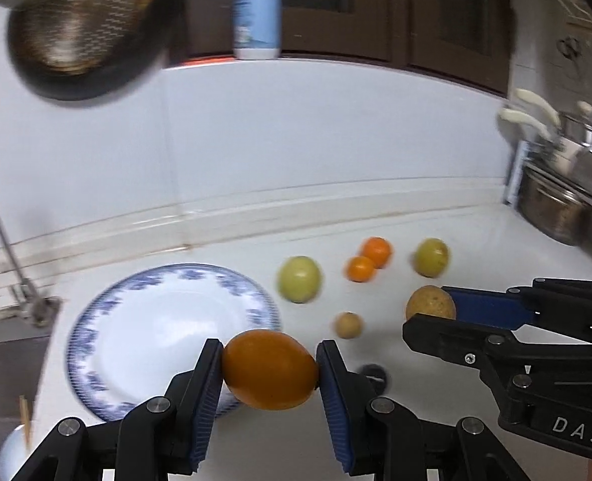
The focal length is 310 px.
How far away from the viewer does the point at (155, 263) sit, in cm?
38.4
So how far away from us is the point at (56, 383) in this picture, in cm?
20.8
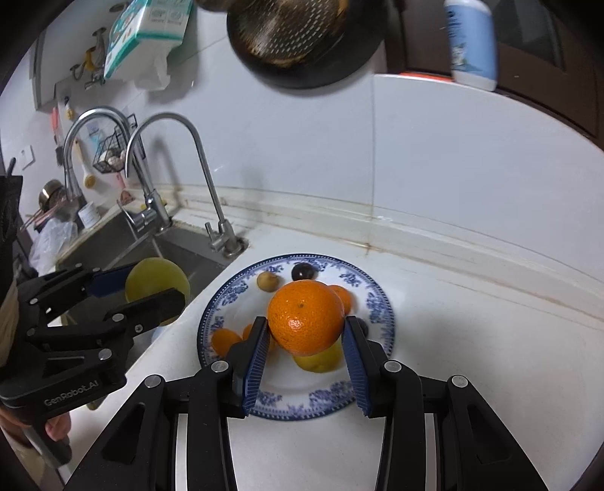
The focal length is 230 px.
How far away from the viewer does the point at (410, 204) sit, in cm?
28.5
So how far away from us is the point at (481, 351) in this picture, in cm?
18.9
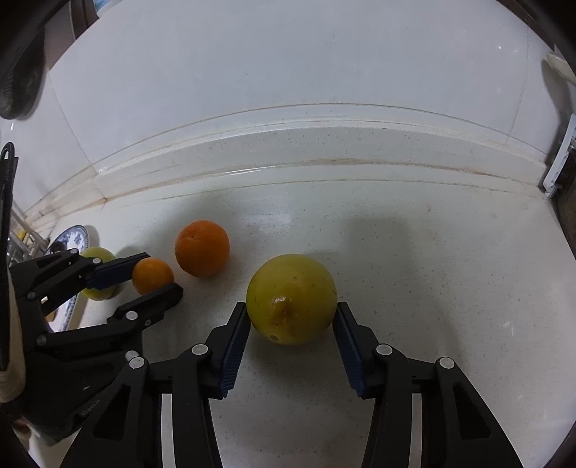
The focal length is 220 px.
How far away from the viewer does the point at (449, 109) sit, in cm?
15.7
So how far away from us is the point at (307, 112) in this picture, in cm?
18.4
